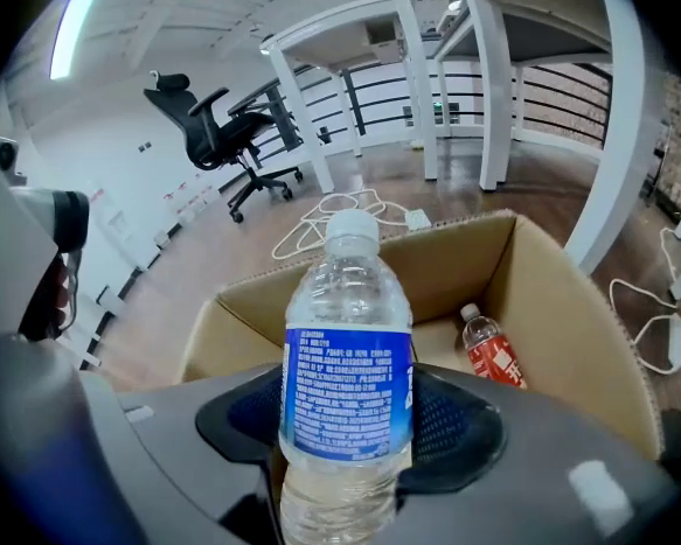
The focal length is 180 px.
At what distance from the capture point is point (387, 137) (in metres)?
1.395

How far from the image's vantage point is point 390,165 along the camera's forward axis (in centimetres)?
92.8

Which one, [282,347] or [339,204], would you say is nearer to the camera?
[282,347]

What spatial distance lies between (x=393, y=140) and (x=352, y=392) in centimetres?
193.3

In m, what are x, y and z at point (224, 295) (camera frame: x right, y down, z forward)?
(-0.158, 0.031, 0.214)

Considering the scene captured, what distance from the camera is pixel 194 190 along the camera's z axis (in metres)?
2.083

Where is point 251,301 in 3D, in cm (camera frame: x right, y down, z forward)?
(-12.2, 4.0, 22.5)

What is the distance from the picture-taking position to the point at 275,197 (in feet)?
3.649

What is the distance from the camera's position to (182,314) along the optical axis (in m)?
0.572

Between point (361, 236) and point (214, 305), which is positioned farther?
point (214, 305)

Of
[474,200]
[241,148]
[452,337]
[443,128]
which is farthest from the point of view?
[443,128]

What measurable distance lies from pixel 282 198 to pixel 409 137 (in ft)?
4.316

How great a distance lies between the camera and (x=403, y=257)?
18.4cm

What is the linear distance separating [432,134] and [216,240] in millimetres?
1238

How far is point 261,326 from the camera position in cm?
26.8

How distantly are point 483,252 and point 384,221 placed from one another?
0.398m

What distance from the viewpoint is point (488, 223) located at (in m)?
0.151

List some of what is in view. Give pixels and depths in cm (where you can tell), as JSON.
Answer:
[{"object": "red label", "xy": [492, 347], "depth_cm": 18.3}, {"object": "clear plastic water bottle", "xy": [347, 392]}]
